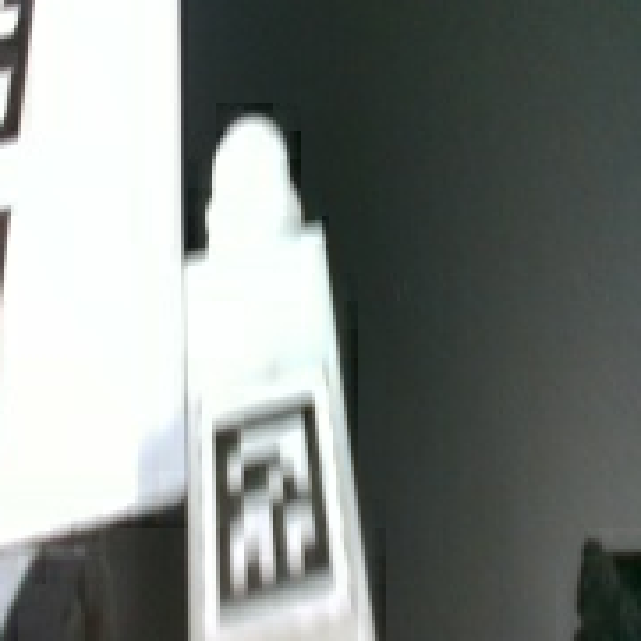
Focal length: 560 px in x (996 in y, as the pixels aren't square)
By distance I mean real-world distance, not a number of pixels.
the spot at pixel (547, 426) ↔ the spot at pixel (518, 44) distance: 7.9 centimeters
distance from the spot at pixel (253, 447) to the spot at pixel (586, 122): 12.5 centimeters
viewer distance to the spot at pixel (586, 122): 17.2 centimeters
